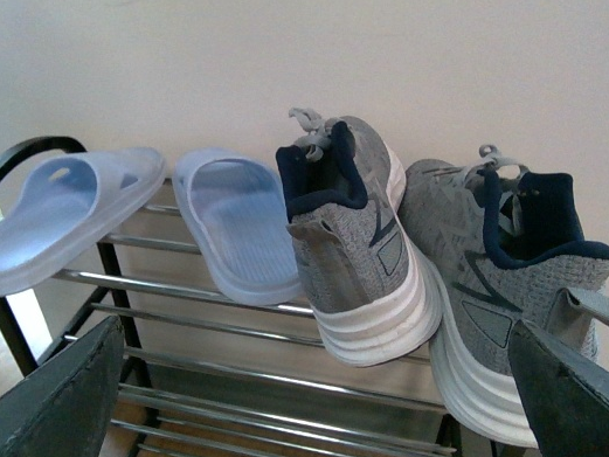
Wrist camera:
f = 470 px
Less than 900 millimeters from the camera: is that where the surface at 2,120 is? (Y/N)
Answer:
Y
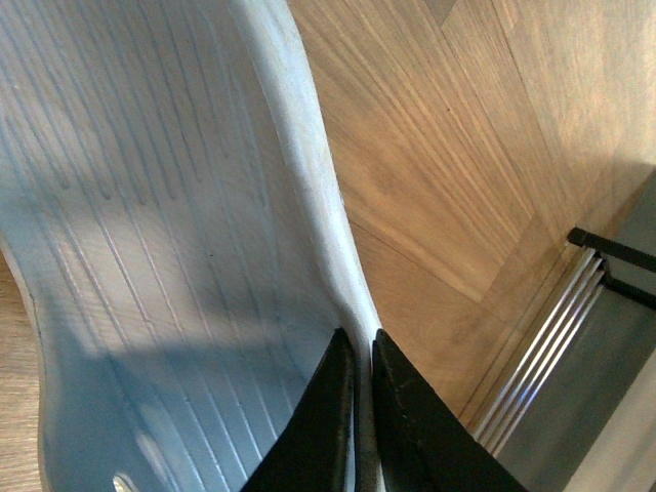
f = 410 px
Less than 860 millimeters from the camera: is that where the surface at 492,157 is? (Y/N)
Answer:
Y
